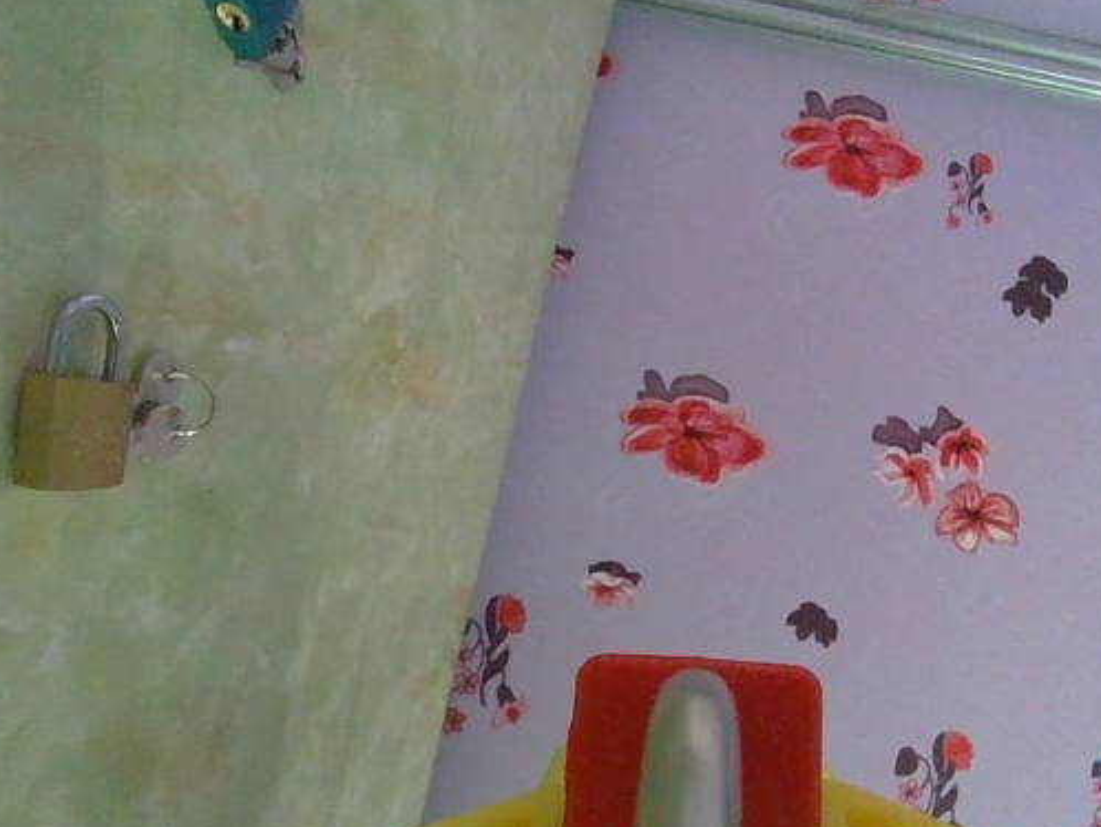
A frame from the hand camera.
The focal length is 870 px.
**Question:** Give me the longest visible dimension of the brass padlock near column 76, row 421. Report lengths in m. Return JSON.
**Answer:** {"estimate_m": 0.042}

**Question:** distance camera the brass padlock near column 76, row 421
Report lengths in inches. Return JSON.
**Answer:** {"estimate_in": 7.2}

